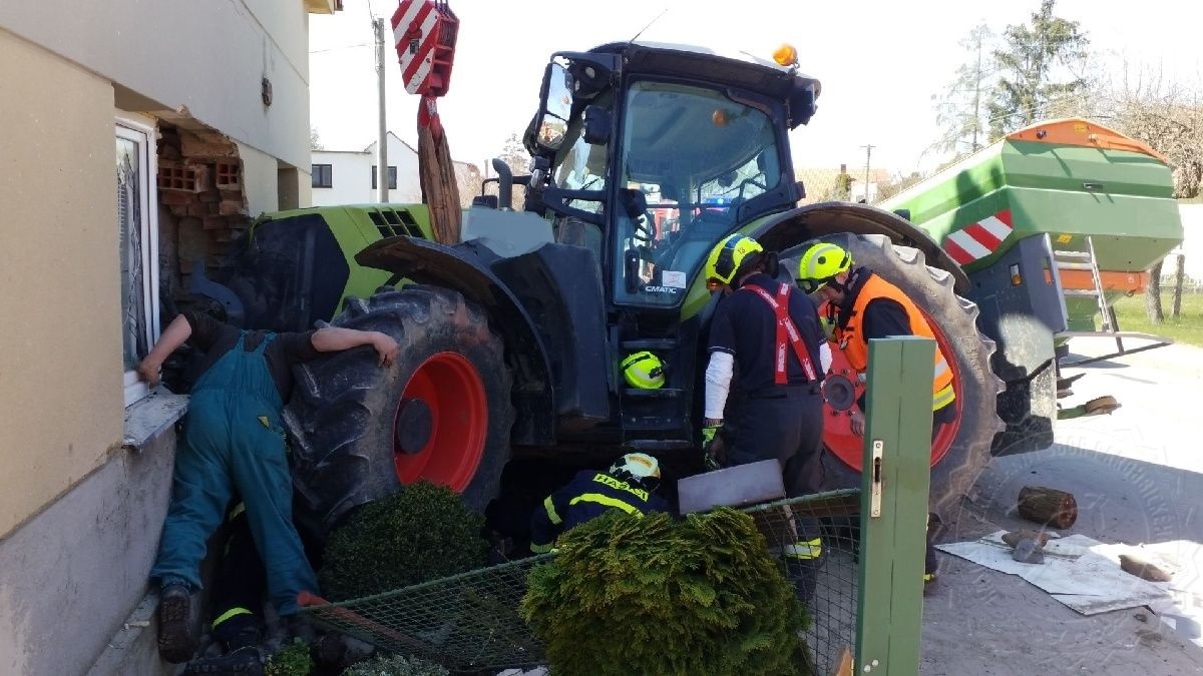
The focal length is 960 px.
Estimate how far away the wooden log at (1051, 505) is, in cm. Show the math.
Edge pixels: (1017, 498), (1077, 515)
True span ≈ 38.4 cm
Span in pixels = sqrt((1077 - 1017)^2 + (515 - 498)^2) = 62 px
Distance from the camera = focal length * true span / span in pixels = 960 * 38.4 / 62 = 594.6 cm
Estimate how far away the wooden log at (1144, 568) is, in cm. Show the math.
Edge pixels: (1119, 558), (1171, 579)
True span ≈ 29.1 cm
Span in pixels = sqrt((1171 - 1119)^2 + (579 - 558)^2) = 56 px
Distance from the camera = focal length * true span / span in pixels = 960 * 29.1 / 56 = 498.9 cm
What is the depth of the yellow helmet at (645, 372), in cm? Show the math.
Edge pixels: (620, 370), (664, 370)
True span ≈ 22.4 cm
Span in pixels = 664 - 620 = 44 px
Distance from the camera = focal length * true span / span in pixels = 960 * 22.4 / 44 = 488.7 cm
